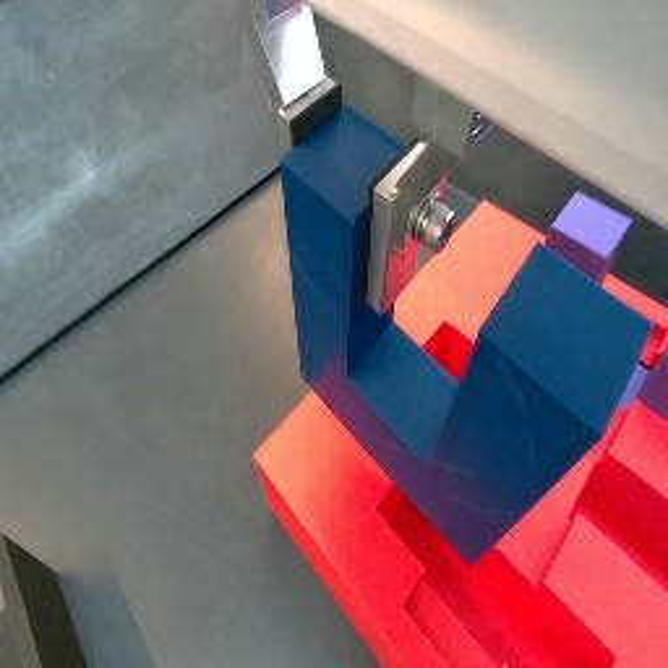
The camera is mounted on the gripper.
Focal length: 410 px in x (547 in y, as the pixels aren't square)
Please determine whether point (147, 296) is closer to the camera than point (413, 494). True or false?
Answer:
False
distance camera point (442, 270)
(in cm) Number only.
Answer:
28.2
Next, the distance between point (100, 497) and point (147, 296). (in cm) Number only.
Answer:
14.3
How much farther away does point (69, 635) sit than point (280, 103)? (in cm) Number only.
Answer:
9.7
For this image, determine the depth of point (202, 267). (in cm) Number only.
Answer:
38.0
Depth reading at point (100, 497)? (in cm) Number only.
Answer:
27.5
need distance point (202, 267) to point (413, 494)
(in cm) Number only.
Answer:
27.2
